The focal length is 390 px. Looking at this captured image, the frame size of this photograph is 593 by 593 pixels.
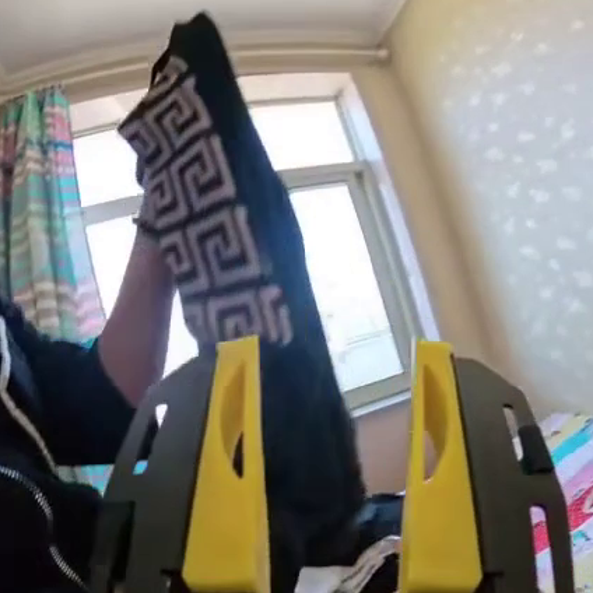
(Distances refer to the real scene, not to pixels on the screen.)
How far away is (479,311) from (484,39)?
1402mm

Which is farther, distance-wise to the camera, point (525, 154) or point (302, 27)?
point (302, 27)

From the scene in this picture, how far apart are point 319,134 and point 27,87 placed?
1.723 m

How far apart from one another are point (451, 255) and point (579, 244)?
2.639ft

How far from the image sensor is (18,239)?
148.9cm

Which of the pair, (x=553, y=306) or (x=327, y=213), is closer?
(x=553, y=306)

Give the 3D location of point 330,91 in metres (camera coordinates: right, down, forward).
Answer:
(0.199, -1.326, 2.362)

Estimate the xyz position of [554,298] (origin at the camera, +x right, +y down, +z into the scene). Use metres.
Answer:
(1.121, -0.023, 1.480)

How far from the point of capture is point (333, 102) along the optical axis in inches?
95.50

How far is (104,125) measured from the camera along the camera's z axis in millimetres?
2046

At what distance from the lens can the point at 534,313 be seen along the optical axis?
5.254 ft

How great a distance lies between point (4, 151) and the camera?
1598 mm

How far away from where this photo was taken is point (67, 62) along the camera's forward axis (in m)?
1.791

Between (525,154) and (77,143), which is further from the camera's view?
(77,143)

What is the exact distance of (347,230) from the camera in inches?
87.80

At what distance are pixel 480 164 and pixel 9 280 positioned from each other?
2.269 meters

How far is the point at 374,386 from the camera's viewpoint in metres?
2.004

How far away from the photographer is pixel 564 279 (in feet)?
4.645

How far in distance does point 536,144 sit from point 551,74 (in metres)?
0.312

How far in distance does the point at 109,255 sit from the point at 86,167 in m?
0.572

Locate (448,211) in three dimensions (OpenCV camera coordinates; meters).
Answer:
(0.847, -0.497, 2.097)
